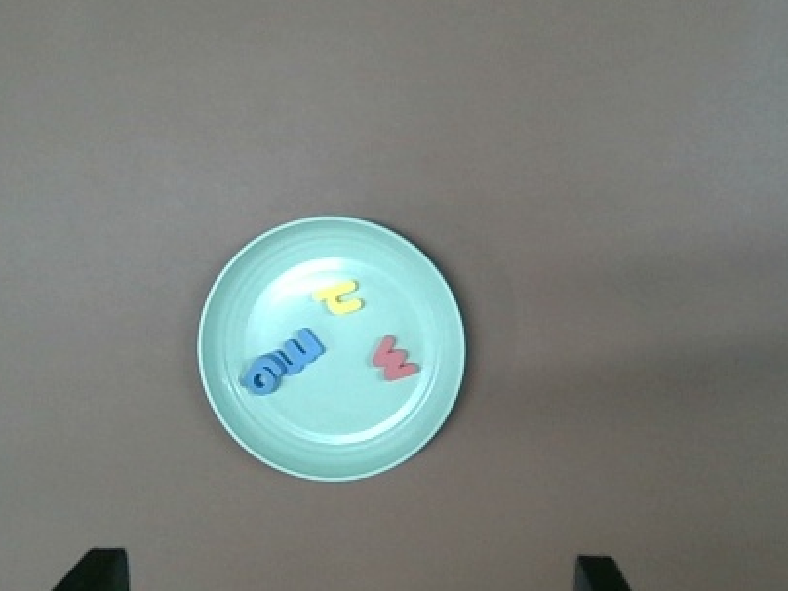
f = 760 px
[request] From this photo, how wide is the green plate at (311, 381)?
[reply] 20.0 cm
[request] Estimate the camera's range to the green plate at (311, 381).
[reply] 58.7 cm
